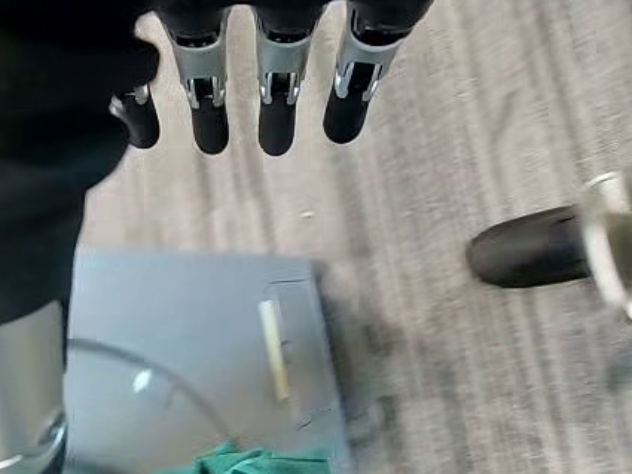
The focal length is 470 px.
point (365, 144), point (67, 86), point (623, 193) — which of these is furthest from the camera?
point (365, 144)

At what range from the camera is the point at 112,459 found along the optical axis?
0.710 ft

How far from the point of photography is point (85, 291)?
0.22 meters

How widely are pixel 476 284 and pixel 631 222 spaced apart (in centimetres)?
30.3

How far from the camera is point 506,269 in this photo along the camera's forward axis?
1.461 ft

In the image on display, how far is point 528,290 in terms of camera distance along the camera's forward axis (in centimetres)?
45.9

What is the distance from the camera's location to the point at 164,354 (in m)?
0.26

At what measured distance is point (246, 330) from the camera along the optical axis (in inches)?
13.06

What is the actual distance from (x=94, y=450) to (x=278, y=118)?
0.18m

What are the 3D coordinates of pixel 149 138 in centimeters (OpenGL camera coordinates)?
(-5.4, 3.2, -14.8)

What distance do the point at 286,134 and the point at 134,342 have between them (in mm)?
144

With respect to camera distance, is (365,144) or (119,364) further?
(365,144)

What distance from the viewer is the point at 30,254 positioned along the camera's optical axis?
53mm

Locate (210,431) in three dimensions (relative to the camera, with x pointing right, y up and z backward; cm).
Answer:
(-6.3, -11.8, -27.1)

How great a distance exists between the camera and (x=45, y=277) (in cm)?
5.7

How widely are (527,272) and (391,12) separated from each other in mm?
386

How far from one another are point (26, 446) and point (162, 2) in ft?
0.23

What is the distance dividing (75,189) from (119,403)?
20.6 centimetres

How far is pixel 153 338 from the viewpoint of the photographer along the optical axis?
0.25m

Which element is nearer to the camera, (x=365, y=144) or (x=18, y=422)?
(x=18, y=422)

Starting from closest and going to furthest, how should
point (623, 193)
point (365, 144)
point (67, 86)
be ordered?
point (67, 86) < point (623, 193) < point (365, 144)

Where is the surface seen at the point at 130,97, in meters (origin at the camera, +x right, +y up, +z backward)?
(-0.046, 0.035, -0.114)
